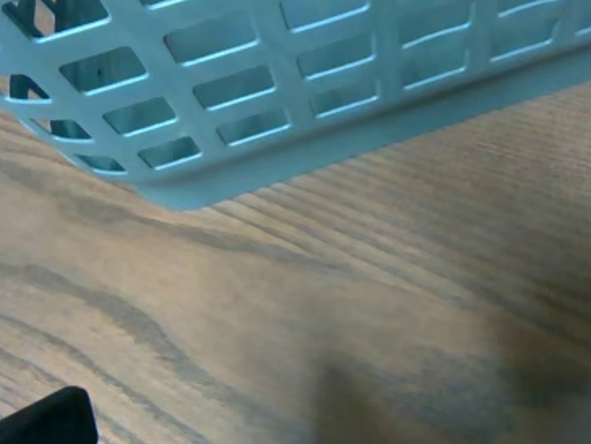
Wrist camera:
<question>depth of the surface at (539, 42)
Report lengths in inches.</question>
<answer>7.7 in.</answer>
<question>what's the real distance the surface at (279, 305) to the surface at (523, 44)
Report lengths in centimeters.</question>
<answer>14.1 cm.</answer>
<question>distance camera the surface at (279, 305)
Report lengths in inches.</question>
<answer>8.6 in.</answer>
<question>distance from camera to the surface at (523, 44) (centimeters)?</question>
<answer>19.5 cm.</answer>
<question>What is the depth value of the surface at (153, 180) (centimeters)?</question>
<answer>22.2 cm.</answer>
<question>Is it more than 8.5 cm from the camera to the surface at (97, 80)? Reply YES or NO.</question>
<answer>YES.</answer>
